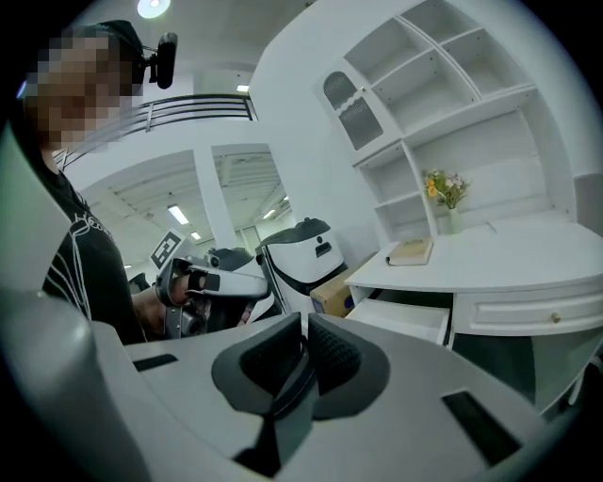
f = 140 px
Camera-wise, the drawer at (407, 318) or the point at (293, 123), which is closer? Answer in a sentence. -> Of the drawer at (407, 318) and the point at (293, 123), the one in front from the camera's view is the drawer at (407, 318).
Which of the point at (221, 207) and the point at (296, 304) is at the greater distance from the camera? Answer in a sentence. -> As for the point at (221, 207) and the point at (296, 304), the farther away is the point at (221, 207).
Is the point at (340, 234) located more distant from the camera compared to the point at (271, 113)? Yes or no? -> No.
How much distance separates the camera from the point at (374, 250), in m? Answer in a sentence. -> The depth of the point at (374, 250) is 1.10 m.
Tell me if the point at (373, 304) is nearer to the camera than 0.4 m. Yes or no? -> No.
